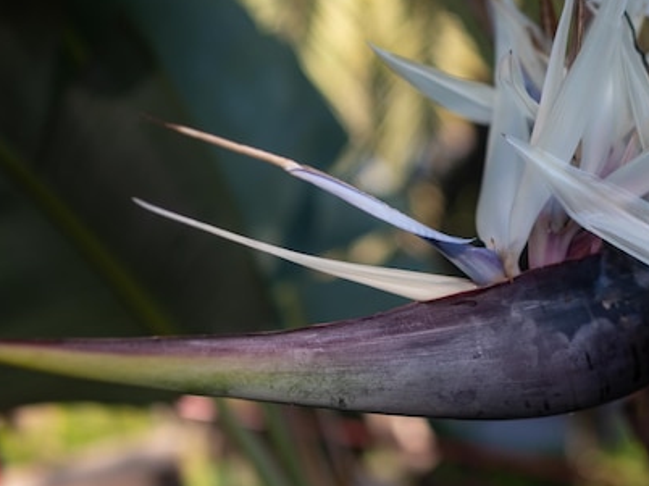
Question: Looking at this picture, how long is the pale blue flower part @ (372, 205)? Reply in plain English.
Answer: Somewhere around 0.162 meters.

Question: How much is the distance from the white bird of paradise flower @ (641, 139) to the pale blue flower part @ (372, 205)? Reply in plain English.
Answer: 0.127 meters or so.

